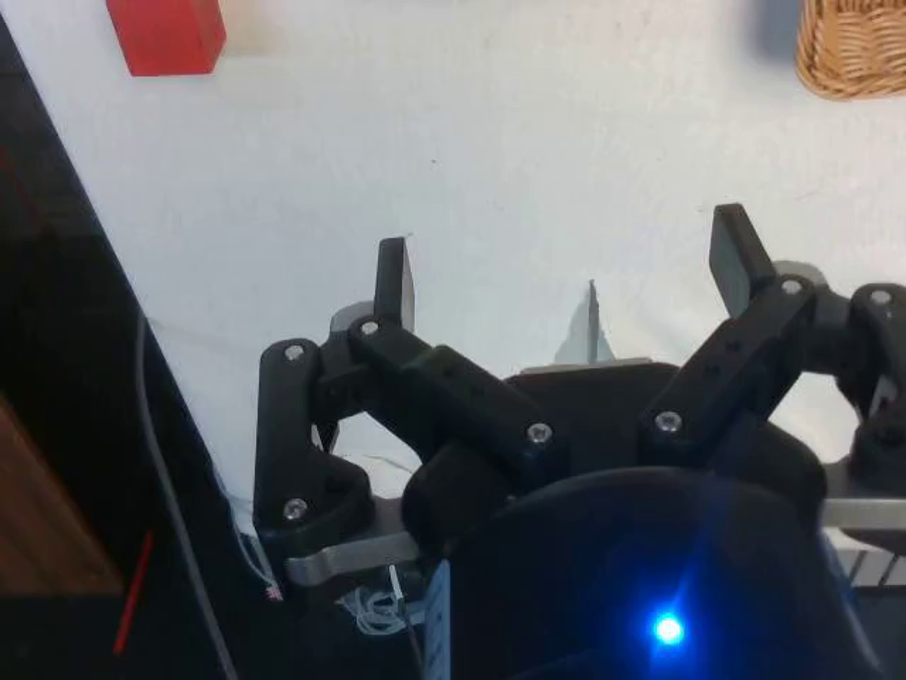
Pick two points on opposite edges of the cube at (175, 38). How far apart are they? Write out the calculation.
Real span ≈ 6.5 cm
Edges: (118, 38), (225, 38)
Span in pixels = 225 - 118 = 107 px
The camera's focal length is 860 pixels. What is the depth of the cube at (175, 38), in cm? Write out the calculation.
Depth = focal length * real span / span in pixels = 860 * 6.5 / 107 = 52.2 cm
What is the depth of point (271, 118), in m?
0.60
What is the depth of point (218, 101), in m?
0.59
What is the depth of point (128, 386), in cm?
134.1
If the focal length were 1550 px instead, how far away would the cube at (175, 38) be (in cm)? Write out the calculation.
Depth = focal length * real span / span in pixels = 1550 * 6.5 / 107 = 94.2 cm
